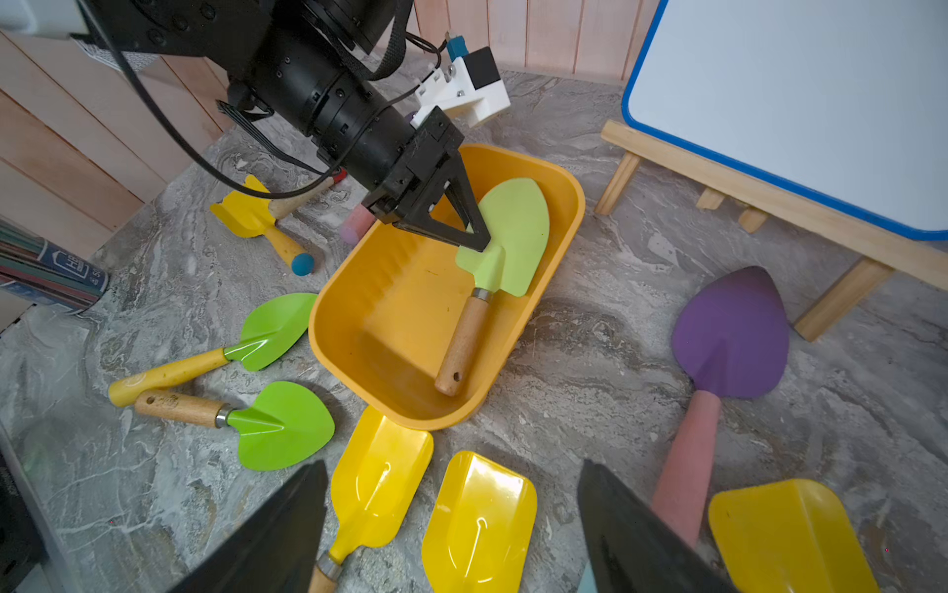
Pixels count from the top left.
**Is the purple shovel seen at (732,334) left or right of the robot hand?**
Right.

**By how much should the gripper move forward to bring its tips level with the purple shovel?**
6.2 inches.

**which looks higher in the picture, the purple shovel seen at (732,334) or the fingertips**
The purple shovel seen at (732,334).

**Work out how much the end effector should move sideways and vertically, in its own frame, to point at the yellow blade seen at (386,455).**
Left: 2.2 inches / down: 5.6 inches.

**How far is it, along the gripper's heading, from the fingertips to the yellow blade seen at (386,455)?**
4.8 inches.

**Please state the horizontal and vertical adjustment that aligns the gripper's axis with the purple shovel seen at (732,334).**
Right: 8.5 inches / down: 2.2 inches.

